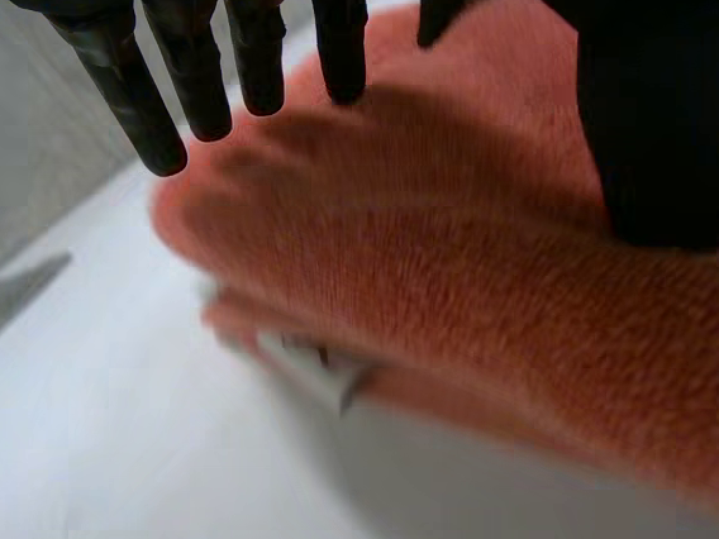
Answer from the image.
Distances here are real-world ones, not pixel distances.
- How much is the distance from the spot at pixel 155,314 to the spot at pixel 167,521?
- 12.4 cm
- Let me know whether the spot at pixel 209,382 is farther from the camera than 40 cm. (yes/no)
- no
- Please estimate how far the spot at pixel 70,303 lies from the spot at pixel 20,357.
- 4.4 cm
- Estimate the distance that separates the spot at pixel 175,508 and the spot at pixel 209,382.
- 4.8 cm
